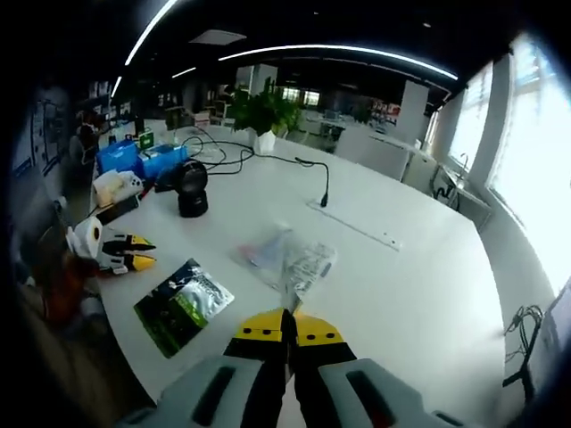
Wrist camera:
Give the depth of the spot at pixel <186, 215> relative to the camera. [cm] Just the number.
41.9

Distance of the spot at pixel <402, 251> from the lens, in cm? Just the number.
43.7

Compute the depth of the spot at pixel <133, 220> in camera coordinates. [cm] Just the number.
37.5

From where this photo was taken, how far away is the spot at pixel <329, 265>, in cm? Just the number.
35.6

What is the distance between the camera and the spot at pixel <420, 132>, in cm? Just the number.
376.9

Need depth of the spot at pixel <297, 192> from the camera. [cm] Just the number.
60.4

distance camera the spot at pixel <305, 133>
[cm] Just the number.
402.5

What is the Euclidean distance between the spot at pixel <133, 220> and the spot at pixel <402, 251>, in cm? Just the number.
73.3

